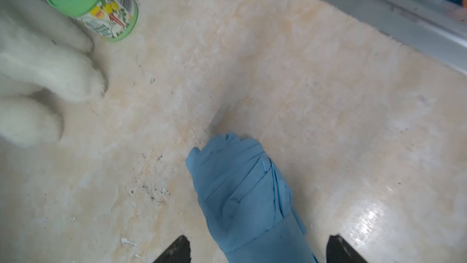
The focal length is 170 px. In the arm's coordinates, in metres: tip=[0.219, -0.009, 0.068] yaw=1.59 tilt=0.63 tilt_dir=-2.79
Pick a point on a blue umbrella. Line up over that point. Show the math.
Blue umbrella: pixel (253, 209)
Going straight down, the gripper lands at: (259, 235)
Gap right in the image ~ -0.005 m
Gap up in the image ~ 0.014 m
Image right, in the arm's axes = (cos(yaw), sin(yaw)) = (cos(1.59), sin(1.59)) = (-0.019, 1.000)
Image up, in the arm's axes = (-sin(yaw), cos(yaw)) = (-1.000, -0.019)
Move = gap right * image right + gap up * image up = -0.005 * (-0.019, 1.000) + 0.014 * (-1.000, -0.019) = (-0.014, -0.005) m
Target = tip + move = (0.219, -0.009) + (-0.014, -0.005) = (0.205, -0.014) m
Distance to move = sqrt((-0.014)**2 + (-0.005)**2) = 0.015 m
Lined up already (within 0.02 m)? 0.015 < 0.02, so yes
